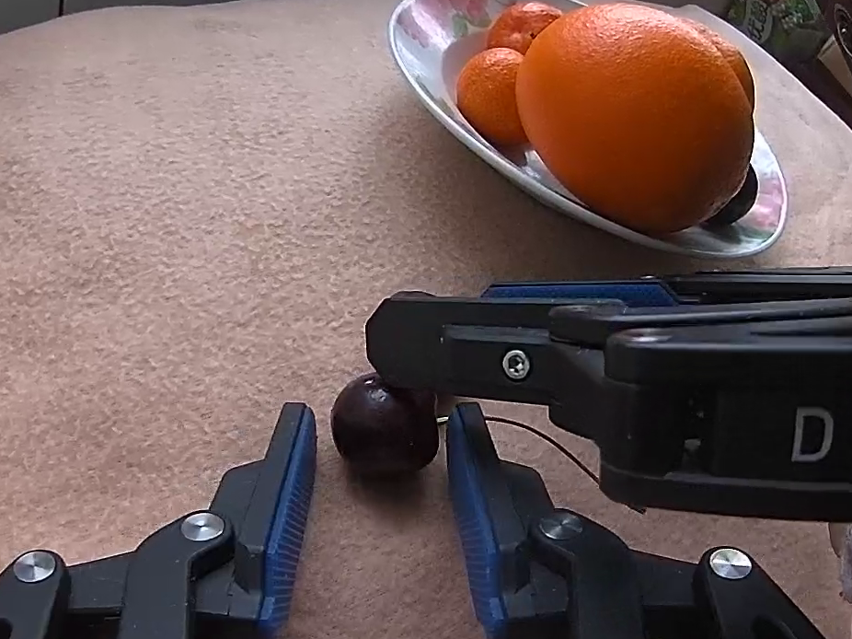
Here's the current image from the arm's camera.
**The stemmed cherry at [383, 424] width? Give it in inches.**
0.9 in, roughly.

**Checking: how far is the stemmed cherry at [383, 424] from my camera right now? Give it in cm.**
The camera is 11.5 cm from the stemmed cherry at [383, 424].

